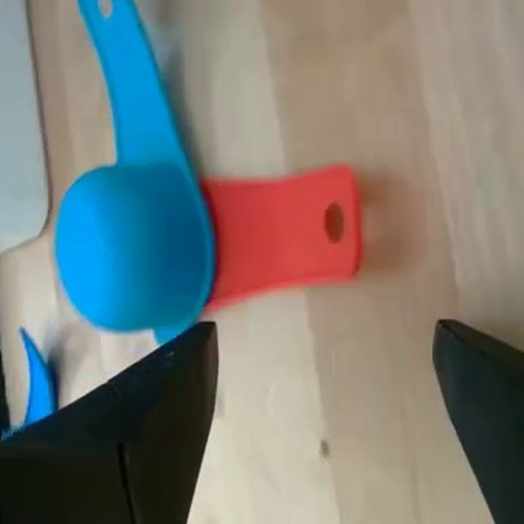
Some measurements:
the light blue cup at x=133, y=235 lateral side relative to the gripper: Left
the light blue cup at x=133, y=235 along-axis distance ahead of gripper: 5 cm
